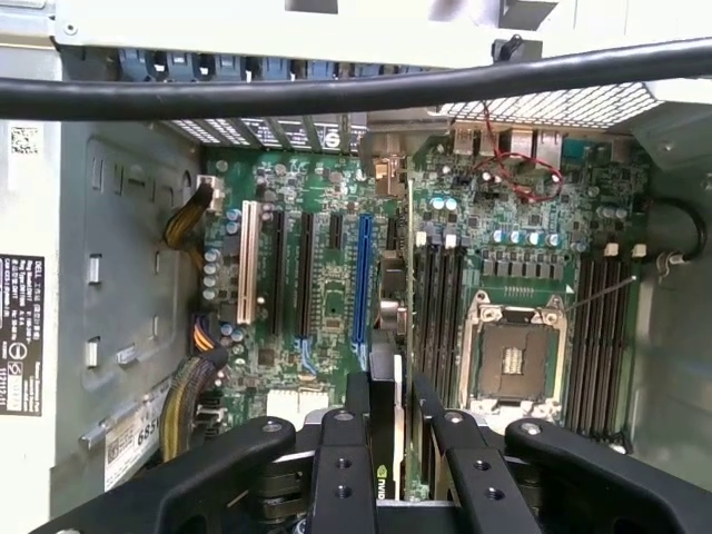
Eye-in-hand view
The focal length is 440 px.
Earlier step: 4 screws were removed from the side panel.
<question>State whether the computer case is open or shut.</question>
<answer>The computer case is open.</answer>
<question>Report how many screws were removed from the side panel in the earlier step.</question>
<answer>4 screws were removed from the side panel.</answer>
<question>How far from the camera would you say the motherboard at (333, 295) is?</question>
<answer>It's about 32.0cm away.</answer>
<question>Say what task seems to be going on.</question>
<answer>The gripper seems to be handling a computer component, perhaps to install or remove a graphics card.</answer>
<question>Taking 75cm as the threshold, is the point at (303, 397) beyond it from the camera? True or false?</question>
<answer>false</answer>
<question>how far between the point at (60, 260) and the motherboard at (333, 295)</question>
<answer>Best guess: 18.1cm.</answer>
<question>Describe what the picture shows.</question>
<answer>A black gripper reaches over a green circuit board with slots, a processor socket and bundled cables inside a grey metal computer case, with a thick black cable crossing the top of the view.</answer>
